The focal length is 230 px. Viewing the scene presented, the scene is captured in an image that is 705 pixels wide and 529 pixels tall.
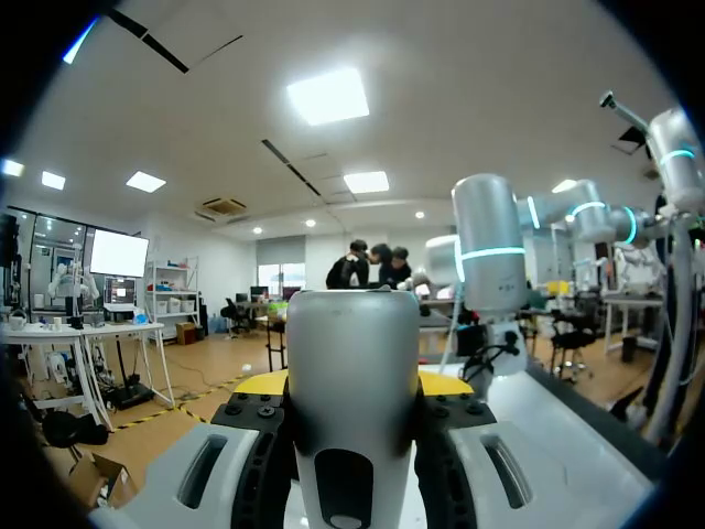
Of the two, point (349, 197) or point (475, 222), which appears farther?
point (349, 197)

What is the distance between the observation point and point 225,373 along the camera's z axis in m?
2.34

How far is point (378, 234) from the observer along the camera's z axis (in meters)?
5.13

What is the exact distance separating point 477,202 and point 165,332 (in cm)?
484.9

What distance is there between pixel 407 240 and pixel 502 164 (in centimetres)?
275.8

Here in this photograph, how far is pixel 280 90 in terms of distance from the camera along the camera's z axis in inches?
56.17

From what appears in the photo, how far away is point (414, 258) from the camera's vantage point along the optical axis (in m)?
4.91

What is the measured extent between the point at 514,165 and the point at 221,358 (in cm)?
507.5

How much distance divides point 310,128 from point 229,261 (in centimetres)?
423.0

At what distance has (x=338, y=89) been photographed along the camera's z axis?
1453mm

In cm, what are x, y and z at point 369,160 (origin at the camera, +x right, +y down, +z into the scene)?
(14.5, -143.8, 273.6)

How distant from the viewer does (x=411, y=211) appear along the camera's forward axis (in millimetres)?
4351

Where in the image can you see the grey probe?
(354, 330)

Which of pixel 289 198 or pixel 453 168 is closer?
pixel 453 168

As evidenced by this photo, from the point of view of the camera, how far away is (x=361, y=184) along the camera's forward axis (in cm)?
338.5

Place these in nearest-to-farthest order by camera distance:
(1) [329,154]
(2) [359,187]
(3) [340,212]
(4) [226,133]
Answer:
1. (4) [226,133]
2. (1) [329,154]
3. (2) [359,187]
4. (3) [340,212]

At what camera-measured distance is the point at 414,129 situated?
2076 mm

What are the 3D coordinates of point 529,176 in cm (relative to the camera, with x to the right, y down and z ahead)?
(266.5, -149.9, 268.9)
